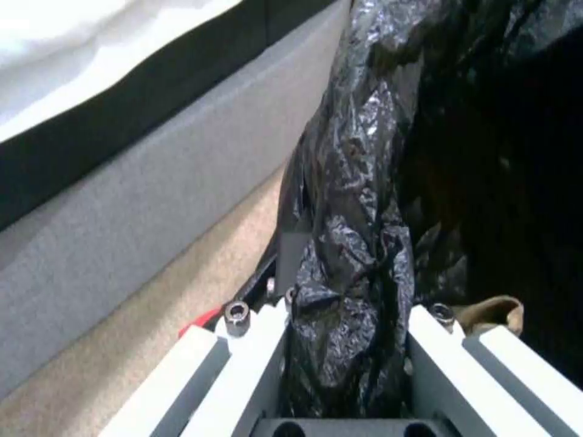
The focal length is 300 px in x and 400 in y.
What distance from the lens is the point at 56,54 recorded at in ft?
0.74

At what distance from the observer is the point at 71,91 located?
0.819ft

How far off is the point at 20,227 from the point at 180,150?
0.19 m

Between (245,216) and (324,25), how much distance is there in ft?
1.28

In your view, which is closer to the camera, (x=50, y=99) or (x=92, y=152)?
(x=50, y=99)

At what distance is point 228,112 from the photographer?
48.0cm

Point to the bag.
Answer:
(353,243)

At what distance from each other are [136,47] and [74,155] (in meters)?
0.11

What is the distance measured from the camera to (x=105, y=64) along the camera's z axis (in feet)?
0.86

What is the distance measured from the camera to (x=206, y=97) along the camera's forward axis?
1.464 feet

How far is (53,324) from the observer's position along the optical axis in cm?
37.8

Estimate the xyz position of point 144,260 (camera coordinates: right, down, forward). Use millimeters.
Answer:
(-225, 45, 450)

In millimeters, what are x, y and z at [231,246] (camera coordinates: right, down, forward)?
(-107, 34, 523)

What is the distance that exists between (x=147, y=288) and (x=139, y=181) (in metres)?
0.14

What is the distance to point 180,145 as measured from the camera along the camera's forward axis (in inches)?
16.70

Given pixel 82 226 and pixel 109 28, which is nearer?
pixel 109 28

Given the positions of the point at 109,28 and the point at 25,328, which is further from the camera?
the point at 25,328

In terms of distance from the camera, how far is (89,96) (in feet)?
0.85
